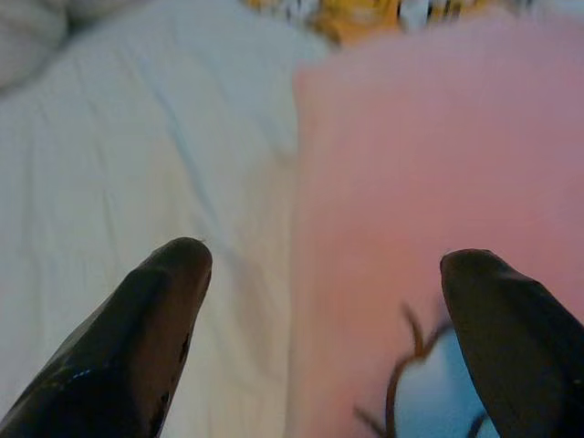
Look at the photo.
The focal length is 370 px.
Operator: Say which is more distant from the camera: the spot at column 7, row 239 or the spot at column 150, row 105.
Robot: spot at column 150, row 105
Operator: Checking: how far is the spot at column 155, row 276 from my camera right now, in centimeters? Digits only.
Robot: 8
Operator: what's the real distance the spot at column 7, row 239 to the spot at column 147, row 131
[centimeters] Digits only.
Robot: 22
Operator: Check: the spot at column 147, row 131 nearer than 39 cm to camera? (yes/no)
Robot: no
